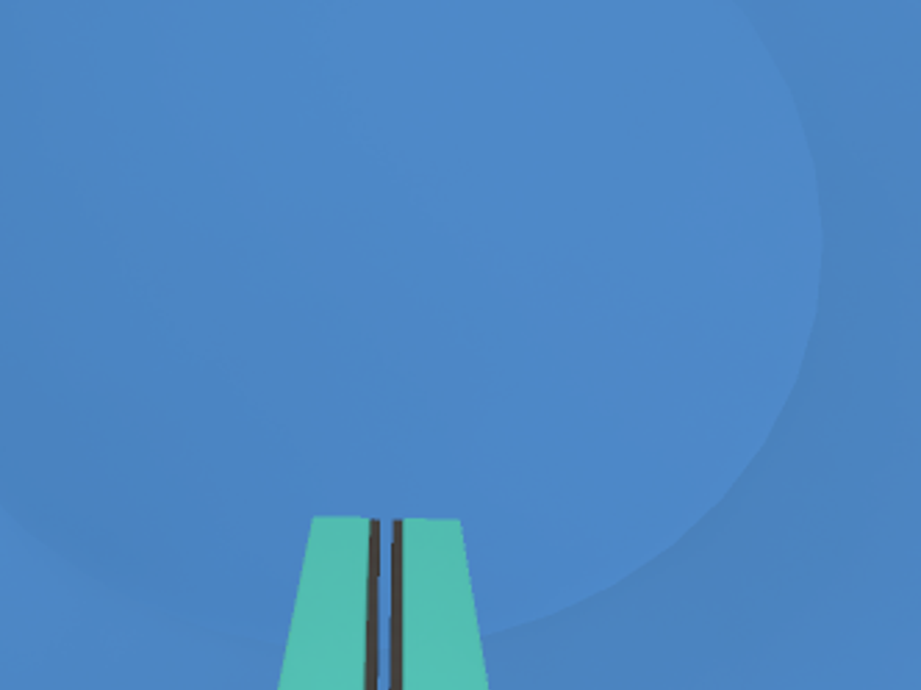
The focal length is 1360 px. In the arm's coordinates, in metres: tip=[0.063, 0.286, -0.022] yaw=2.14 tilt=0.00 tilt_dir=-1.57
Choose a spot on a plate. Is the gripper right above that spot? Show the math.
Plate: pixel (359, 189)
Where the gripper would land: (392, 224)
Error right in the picture ≈ -0.004 m
Error up in the picture ≈ 0.005 m
Picture right, in the arm's axes = (cos(yaw), sin(yaw)) = (cos(2.14), sin(2.14)) = (-0.539, 0.842)
Picture up, in the arm's axes = (-sin(yaw), cos(yaw)) = (-0.842, -0.539)
Move = error right * picture right + error up * picture up = -0.004 * (-0.539, 0.842) + 0.005 * (-0.842, -0.539) = (-0.002, -0.006) m
Target = tip + move = (0.063, 0.286) + (-0.002, -0.006) = (0.061, 0.280) m
Distance to move = sqrt((-0.002)^2 + (-0.006)^2) = 0.006 m
Lined up (within 0.02 m)? 0.006 < 0.02, so yes
